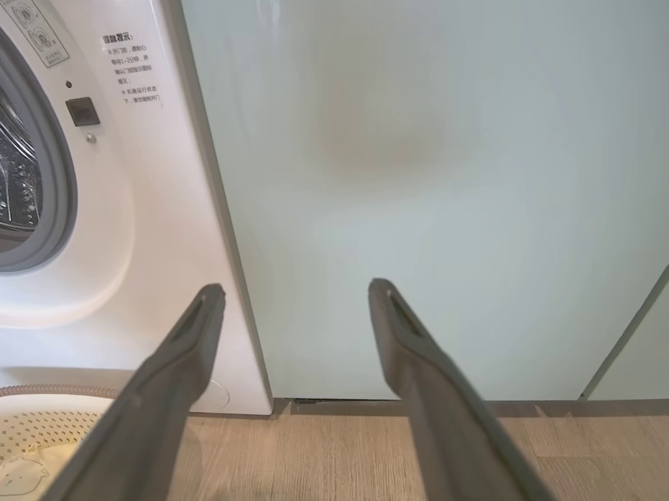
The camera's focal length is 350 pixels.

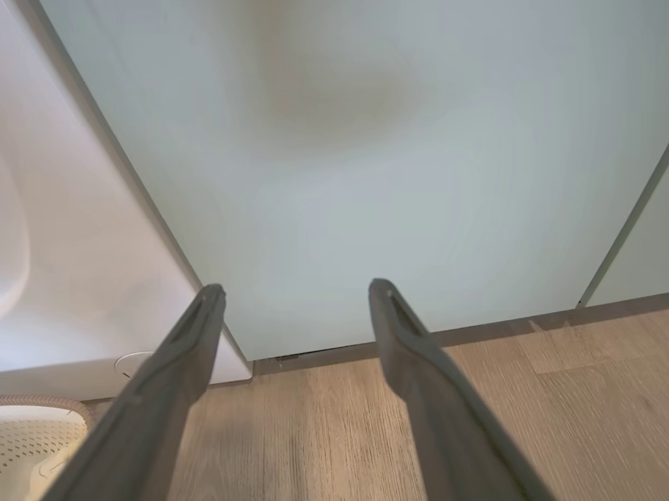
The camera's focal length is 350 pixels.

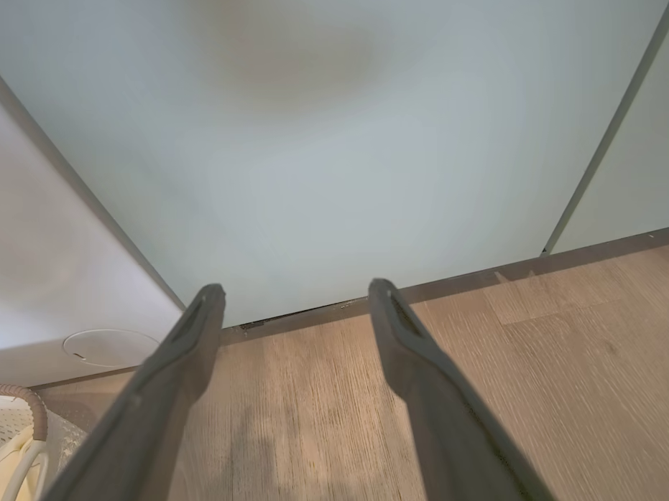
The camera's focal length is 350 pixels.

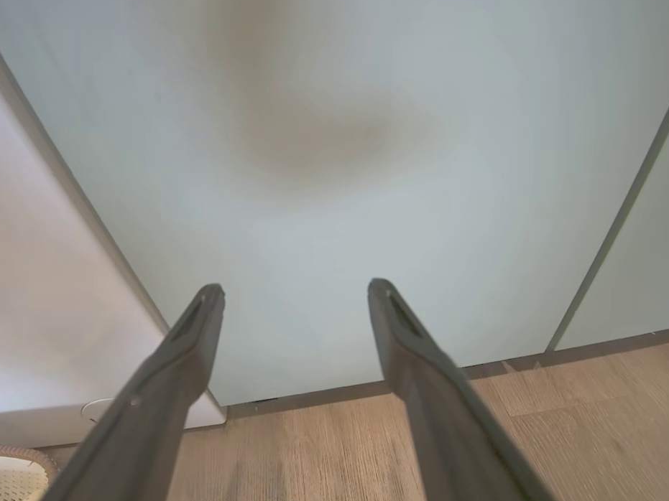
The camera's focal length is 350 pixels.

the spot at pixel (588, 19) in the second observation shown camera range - 221 millimetres
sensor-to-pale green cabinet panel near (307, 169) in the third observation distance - 264 millimetres
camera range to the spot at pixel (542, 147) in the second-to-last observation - 305 millimetres
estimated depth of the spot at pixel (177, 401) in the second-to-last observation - 69 millimetres
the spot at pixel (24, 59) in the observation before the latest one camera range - 163 millimetres
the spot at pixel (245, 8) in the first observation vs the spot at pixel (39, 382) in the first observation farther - the spot at pixel (39, 382) in the first observation
